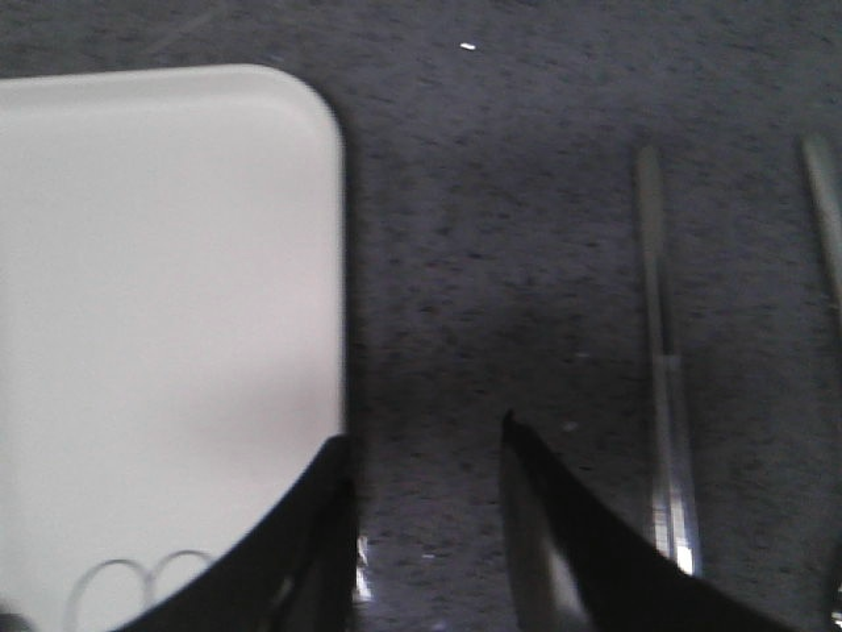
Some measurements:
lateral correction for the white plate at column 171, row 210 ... left
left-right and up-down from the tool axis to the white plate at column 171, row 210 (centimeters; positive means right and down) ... -8.8, -2.2
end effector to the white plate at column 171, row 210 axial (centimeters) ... 12.2
